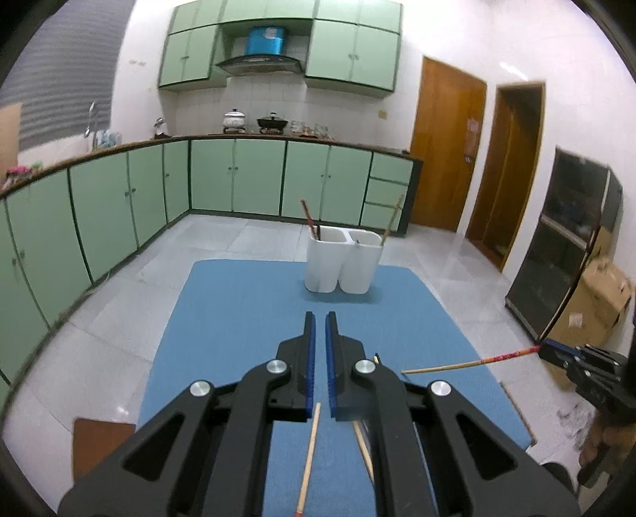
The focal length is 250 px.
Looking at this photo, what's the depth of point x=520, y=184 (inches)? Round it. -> 88
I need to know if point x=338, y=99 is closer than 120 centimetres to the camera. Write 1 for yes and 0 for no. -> 0
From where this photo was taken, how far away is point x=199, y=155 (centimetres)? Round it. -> 192
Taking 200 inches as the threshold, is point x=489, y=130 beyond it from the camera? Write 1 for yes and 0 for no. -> 0
